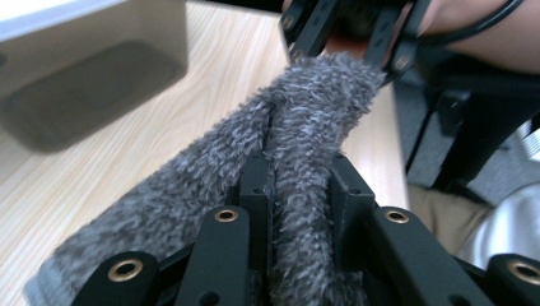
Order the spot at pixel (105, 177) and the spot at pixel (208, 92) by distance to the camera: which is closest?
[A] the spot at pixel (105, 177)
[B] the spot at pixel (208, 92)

A

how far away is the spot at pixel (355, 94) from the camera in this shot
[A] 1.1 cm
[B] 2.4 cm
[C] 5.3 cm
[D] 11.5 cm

D

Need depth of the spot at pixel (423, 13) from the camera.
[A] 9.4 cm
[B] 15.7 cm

B

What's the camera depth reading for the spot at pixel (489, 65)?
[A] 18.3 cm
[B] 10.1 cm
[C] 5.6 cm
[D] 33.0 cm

D

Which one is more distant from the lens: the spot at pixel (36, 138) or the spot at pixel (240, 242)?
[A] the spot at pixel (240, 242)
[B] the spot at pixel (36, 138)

B

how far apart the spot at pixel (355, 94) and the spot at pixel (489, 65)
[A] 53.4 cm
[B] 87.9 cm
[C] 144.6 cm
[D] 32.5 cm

D

